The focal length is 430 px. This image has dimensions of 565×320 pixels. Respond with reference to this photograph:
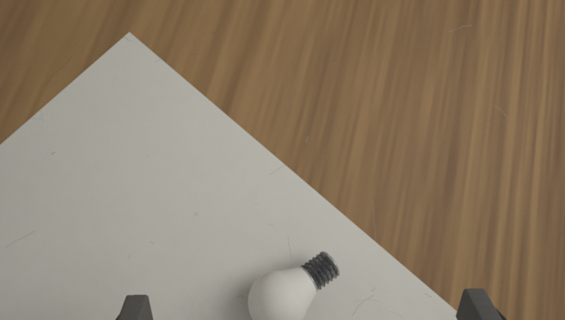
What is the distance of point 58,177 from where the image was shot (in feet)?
0.540

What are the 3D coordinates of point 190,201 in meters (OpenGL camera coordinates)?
(-0.037, -0.017, -0.175)

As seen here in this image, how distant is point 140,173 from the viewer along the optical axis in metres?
0.172

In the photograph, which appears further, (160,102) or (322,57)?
(322,57)

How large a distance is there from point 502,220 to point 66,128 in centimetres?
20.0

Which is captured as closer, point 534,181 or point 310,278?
point 310,278

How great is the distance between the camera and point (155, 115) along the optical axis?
0.179m

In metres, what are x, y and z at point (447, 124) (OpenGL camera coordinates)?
(0.082, 0.018, -0.214)

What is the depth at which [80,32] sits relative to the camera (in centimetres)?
18.0

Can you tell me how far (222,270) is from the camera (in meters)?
0.172

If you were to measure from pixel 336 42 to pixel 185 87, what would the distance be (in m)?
0.077

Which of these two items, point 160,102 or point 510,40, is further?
point 510,40

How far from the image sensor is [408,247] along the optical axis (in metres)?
0.194

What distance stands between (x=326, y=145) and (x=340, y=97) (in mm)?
25

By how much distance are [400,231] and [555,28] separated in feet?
0.520

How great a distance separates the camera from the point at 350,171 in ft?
0.641

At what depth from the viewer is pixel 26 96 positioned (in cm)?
16.9

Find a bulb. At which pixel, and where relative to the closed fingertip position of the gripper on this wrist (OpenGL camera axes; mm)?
(290, 289), offset (-4, -3, -25)
